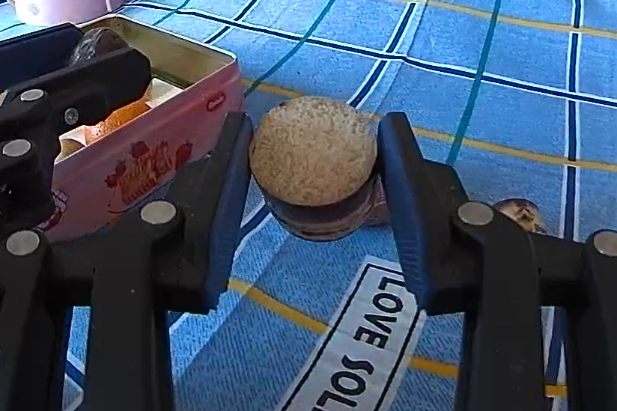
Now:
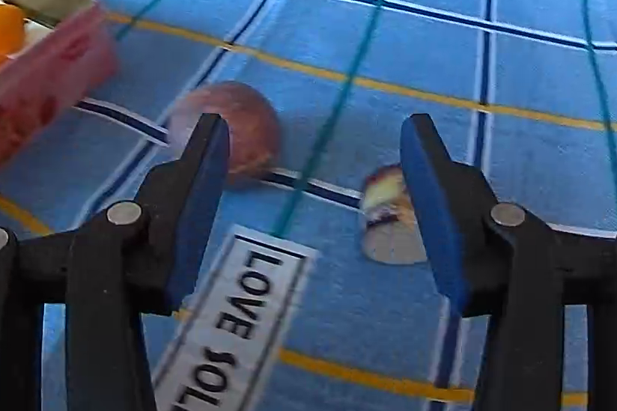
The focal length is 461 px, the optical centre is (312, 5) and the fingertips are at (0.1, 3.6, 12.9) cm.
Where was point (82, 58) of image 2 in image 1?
[217, 111]
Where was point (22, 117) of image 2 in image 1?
[161, 158]
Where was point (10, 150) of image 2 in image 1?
[148, 186]
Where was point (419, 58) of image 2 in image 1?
[515, 123]
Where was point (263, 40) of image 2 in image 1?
[378, 106]
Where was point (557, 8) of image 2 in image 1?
out of view
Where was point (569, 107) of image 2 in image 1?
out of view
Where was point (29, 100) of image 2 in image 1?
[168, 144]
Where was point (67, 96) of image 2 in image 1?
[202, 144]
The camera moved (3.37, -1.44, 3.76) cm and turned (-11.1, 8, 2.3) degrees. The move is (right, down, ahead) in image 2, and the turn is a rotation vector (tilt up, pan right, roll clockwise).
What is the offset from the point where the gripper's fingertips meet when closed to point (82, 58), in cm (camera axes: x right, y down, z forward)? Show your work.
Match in image 1: (217, 111)
Lens distortion: too large to triangulate
Depth ≈ 23.2 cm
Right of the camera ≈ -12.7 cm
Down from the camera ≈ 2.9 cm
From the fingertips = (right, down, depth) − fingertips = (-12.7, 2.9, 23.2) − (0.1, 3.6, 12.9) = (-12.8, -0.7, 10.3) cm
If I closed now, would that point be between the fingertips? no
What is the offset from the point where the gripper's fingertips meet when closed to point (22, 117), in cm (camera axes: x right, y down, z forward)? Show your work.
Match in image 1: (161, 158)
Lens distortion: too large to triangulate
Depth ≈ 19.6 cm
Right of the camera ≈ -14.7 cm
Down from the camera ≈ 5.7 cm
From the fingertips = (right, down, depth) − fingertips = (-14.7, 5.7, 19.6) − (0.1, 3.6, 12.9) = (-14.8, 2.1, 6.7) cm
If I closed now, would that point be between the fingertips? no
